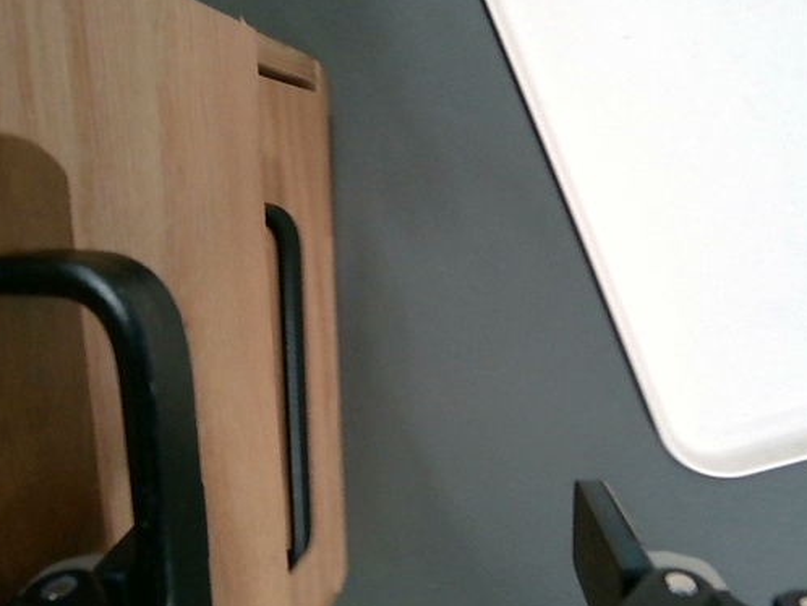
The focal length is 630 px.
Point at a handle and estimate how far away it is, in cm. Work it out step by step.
Location: (282, 229)
Endpoints: (281, 208), (304, 551)
Size in pixels = sqrt((304 - 281)**2 + (551 - 208)**2) = 344 px
Physical size ~ 15.7 cm
Depth = focal length * physical size / size in pixels = 630 * 15.7 / 344 = 28.8 cm
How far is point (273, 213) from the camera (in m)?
0.268
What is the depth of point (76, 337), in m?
0.155
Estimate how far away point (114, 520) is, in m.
0.165
